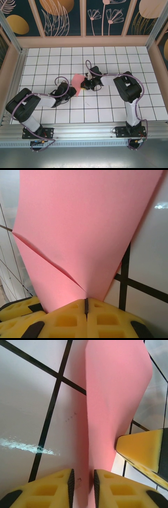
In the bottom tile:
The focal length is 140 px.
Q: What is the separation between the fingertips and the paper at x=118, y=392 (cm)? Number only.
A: 8.7
